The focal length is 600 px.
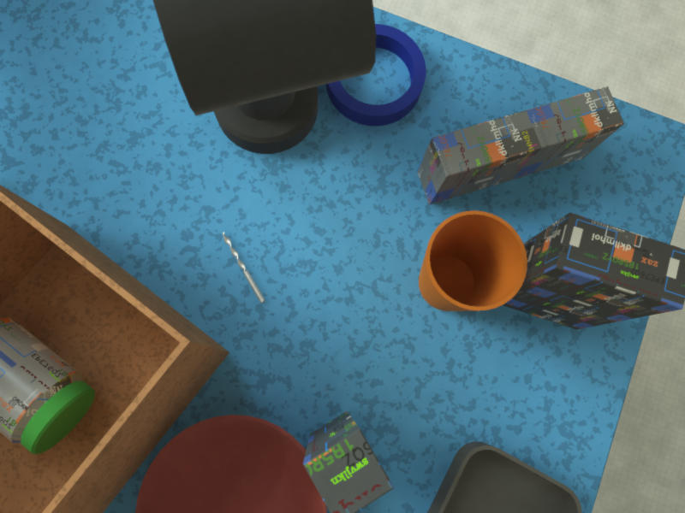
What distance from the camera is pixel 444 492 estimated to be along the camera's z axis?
0.514 meters

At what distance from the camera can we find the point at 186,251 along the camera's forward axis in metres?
0.574

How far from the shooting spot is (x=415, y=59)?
59.5 centimetres

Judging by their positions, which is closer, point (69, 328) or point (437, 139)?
point (437, 139)

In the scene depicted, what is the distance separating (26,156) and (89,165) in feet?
0.202

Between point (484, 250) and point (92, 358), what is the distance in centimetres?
36.8

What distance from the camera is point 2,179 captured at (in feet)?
1.910

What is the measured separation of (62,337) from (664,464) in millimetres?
1146

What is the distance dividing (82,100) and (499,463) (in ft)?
1.748

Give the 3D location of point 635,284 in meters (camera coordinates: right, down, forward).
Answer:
(0.197, 0.019, 0.403)

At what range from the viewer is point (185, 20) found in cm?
23.5

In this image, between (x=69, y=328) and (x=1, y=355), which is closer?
(x=1, y=355)

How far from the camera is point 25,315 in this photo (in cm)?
55.4

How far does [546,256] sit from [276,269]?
25.3cm

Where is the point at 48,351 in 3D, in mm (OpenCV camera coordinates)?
(-249, 81, 508)

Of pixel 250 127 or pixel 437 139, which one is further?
pixel 250 127

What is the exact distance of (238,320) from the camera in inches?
22.14

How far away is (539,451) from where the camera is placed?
54.7 centimetres

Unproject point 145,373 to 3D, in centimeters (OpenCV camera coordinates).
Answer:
(-17.9, 10.7, 54.7)

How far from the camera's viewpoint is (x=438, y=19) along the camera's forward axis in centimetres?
136.4

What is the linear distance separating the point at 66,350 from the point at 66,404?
0.274 feet
